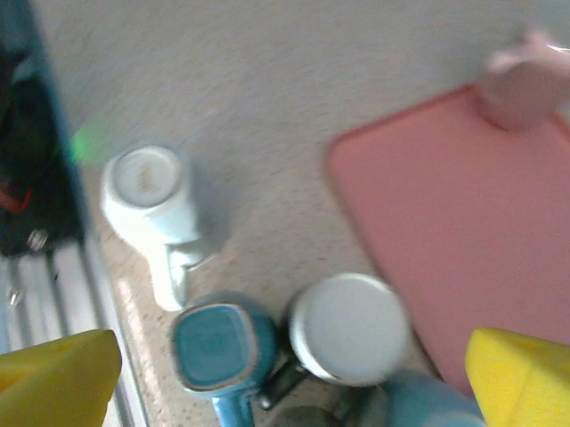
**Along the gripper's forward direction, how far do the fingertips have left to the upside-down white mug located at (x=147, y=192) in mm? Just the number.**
141

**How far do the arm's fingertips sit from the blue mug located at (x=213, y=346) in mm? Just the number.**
124

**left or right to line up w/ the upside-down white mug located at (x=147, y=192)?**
left

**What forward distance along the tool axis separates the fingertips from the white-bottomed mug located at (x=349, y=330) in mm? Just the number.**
90

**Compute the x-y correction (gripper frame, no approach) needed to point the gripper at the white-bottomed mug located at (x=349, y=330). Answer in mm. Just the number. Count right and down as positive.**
36, 82

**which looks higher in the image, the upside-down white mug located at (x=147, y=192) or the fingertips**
the upside-down white mug located at (x=147, y=192)

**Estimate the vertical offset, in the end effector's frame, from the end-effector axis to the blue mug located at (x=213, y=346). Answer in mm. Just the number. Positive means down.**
85

